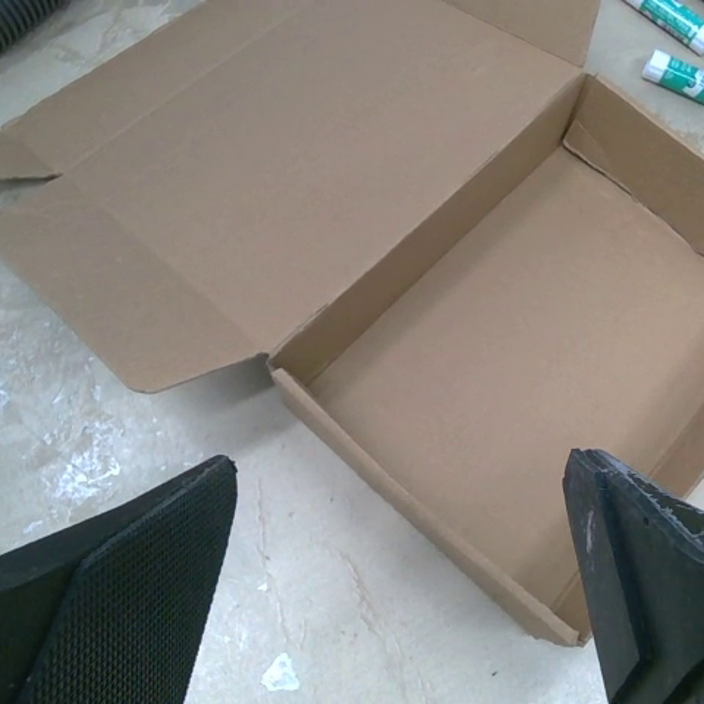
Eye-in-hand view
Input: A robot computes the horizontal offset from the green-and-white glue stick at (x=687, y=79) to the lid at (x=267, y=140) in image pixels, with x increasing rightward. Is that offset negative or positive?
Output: Negative
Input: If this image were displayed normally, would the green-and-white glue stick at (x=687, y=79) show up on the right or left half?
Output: Right
